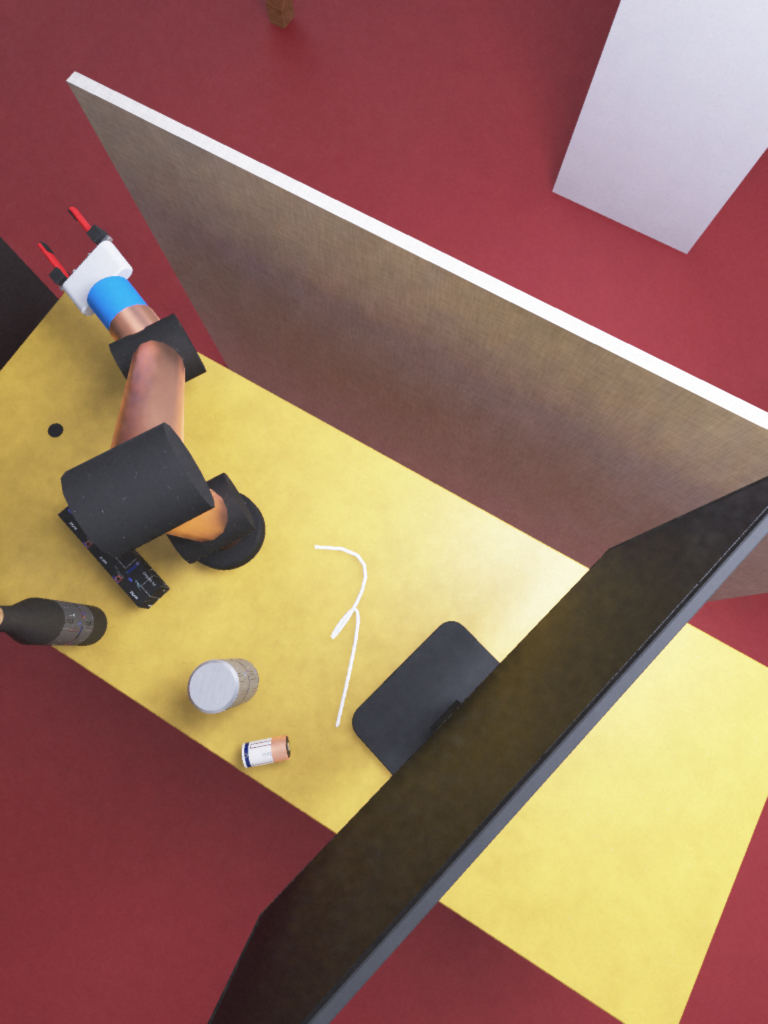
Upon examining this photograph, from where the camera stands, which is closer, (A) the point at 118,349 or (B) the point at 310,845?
(A) the point at 118,349

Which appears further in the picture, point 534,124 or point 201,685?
point 534,124

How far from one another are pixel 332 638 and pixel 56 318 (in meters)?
0.732

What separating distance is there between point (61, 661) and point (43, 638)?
0.921m

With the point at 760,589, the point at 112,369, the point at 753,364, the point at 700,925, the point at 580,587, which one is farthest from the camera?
the point at 753,364

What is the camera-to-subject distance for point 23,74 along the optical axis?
6.454 ft

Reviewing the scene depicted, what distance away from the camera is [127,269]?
82.1 cm

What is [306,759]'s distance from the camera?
80.2cm

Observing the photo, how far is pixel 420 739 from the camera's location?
0.798m

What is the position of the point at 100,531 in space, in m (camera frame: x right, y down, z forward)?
(-0.248, 0.017, 0.491)

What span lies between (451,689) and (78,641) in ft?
1.755

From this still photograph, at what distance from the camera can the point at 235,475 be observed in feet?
2.967

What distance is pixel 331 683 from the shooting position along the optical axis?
0.827 meters

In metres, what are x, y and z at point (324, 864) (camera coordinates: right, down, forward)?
(-0.061, 0.364, 0.579)

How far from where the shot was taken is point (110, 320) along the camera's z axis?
0.800 m

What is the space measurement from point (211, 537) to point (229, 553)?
107mm

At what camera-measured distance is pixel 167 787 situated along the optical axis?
1.415 metres

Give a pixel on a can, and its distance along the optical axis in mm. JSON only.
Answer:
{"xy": [222, 684], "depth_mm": 710}
